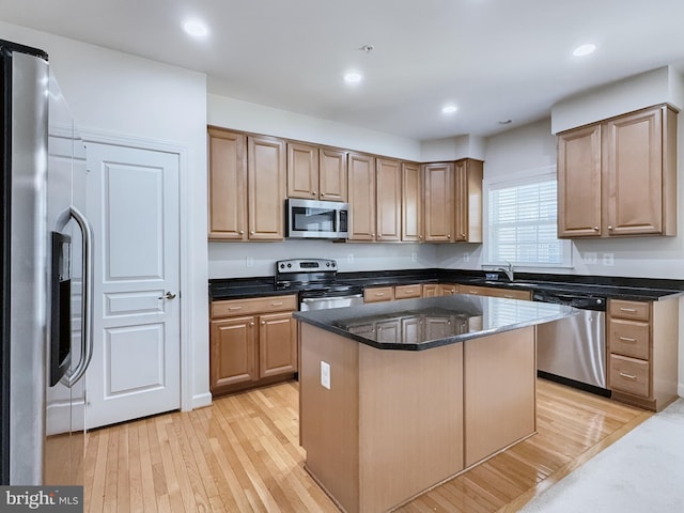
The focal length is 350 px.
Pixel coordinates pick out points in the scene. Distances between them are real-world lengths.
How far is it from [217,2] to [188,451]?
111 inches

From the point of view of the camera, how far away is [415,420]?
1797 mm

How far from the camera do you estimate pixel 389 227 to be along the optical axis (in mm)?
4613

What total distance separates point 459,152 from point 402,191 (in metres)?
0.96

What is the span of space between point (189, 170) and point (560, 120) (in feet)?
12.0

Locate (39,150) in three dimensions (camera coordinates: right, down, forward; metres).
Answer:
(-0.68, -0.24, 0.78)

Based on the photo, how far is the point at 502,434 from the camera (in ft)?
7.27

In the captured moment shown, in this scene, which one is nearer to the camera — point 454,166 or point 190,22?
point 190,22

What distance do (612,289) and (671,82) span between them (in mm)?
1808

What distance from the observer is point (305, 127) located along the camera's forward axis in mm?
3953

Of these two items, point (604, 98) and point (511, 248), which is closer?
point (604, 98)

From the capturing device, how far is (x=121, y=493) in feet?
6.15

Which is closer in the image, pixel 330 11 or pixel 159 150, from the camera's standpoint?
pixel 330 11

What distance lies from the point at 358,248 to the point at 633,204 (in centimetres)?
290

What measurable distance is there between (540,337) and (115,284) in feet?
12.8

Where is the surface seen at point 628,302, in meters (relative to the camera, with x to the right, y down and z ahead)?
(2.40, 0.39, 2.91)

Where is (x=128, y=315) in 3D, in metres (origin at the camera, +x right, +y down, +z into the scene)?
(-1.63, 0.45, 2.68)

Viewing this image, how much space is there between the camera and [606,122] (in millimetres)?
3250

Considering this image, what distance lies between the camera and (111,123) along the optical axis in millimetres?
2596

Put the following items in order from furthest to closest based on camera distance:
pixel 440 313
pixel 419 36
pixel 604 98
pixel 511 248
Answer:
1. pixel 511 248
2. pixel 604 98
3. pixel 419 36
4. pixel 440 313

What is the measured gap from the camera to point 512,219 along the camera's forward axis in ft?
14.9

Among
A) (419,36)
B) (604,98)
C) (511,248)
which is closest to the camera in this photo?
(419,36)

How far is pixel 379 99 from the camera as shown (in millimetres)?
3592
